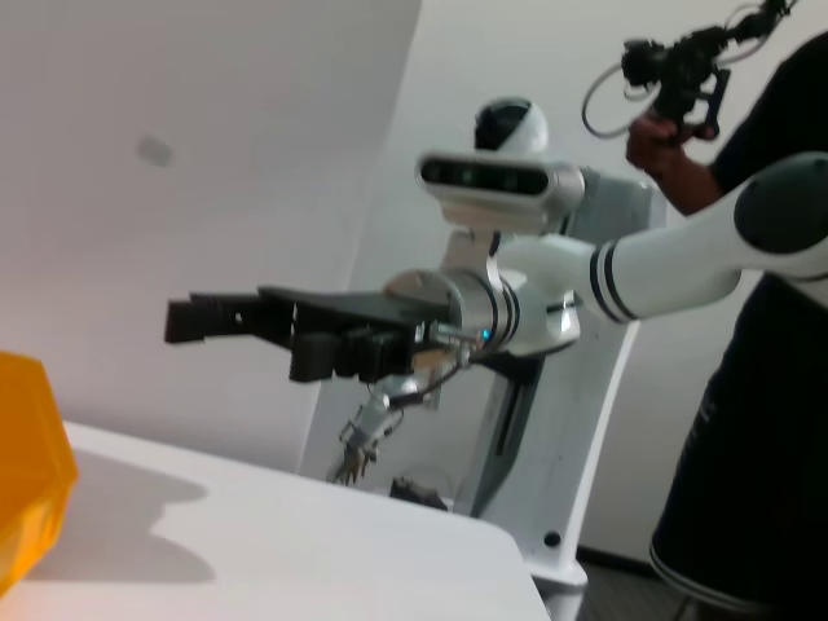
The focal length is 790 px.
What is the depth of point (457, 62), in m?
2.703
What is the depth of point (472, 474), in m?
2.123
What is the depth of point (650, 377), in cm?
288.5
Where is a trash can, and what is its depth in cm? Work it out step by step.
Position in the image: (26, 479)
Edge pixels: (39, 362), (39, 559)
Size in the image = 559 − 362 = 197 px
Physical size ≈ 10.2 cm
Distance from the camera = focal length × physical size ÷ size in the image = 790 × 10.2 ÷ 197 = 40.9 cm
